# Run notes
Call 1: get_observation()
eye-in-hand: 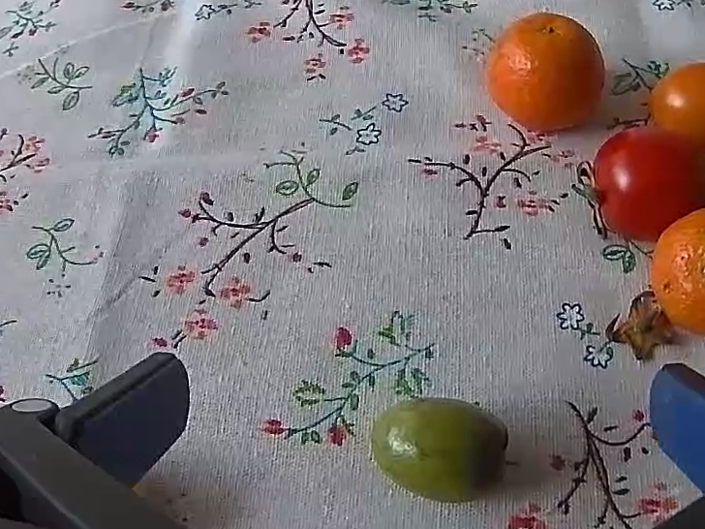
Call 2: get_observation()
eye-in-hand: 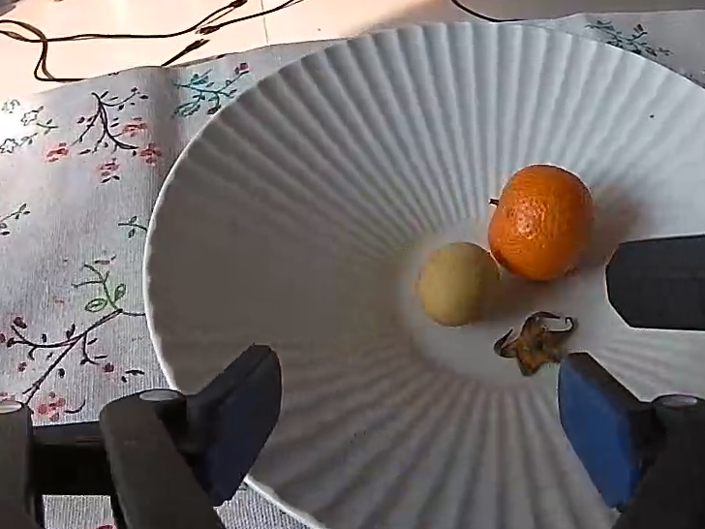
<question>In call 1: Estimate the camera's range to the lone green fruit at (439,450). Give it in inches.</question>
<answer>6.6</answer>
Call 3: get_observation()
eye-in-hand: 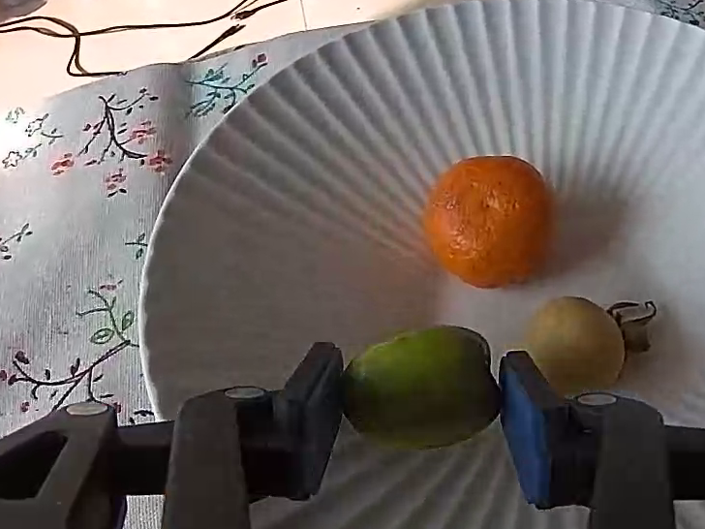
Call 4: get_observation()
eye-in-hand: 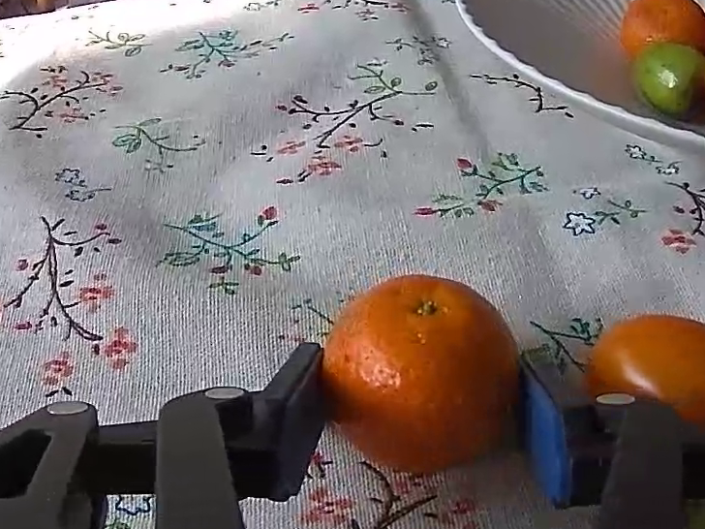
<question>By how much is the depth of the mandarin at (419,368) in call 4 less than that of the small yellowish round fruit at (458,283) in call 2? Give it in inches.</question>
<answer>3.6</answer>
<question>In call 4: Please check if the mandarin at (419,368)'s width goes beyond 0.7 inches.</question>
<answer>yes</answer>
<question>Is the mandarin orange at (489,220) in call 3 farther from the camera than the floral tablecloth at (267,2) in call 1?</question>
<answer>no</answer>
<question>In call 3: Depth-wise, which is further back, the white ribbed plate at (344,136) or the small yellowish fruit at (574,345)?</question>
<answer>white ribbed plate</answer>
